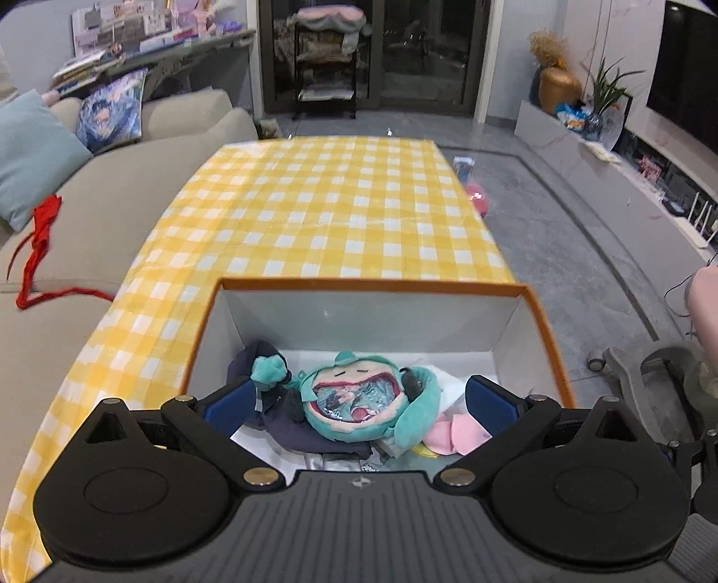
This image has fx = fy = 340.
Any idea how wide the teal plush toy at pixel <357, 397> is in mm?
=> 118 millimeters
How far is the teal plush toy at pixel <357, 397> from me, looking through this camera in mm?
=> 280 millimeters
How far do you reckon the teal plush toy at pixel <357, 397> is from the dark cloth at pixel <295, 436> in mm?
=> 64 millimeters
